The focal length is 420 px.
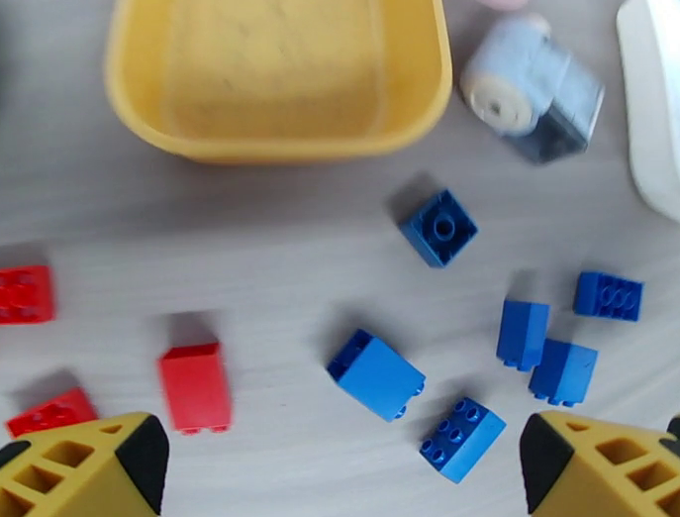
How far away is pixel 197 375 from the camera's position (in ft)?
0.611

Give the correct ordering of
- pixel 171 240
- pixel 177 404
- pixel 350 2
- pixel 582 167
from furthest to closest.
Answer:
1. pixel 582 167
2. pixel 350 2
3. pixel 171 240
4. pixel 177 404

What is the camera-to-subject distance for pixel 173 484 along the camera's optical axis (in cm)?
20.8

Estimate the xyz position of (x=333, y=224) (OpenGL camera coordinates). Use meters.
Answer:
(-0.004, 0.019, -0.235)

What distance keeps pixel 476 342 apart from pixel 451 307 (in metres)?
0.030

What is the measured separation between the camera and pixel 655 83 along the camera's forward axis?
24.2cm

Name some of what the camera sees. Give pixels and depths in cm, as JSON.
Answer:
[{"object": "red brick", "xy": [195, 387], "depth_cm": 18.6}]

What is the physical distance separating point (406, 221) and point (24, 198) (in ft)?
0.768

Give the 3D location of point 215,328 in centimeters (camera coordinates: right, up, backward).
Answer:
(-6.8, -3.8, -21.8)

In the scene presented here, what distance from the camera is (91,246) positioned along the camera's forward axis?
0.667 ft

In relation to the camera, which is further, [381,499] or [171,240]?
[381,499]

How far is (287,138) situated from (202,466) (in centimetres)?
19.9

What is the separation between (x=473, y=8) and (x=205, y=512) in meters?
0.401

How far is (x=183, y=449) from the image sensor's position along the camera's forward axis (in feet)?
0.692

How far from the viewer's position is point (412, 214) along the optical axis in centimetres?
24.5

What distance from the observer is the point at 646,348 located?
0.298 metres

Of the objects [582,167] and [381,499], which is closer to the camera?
[381,499]

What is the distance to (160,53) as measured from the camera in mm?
206
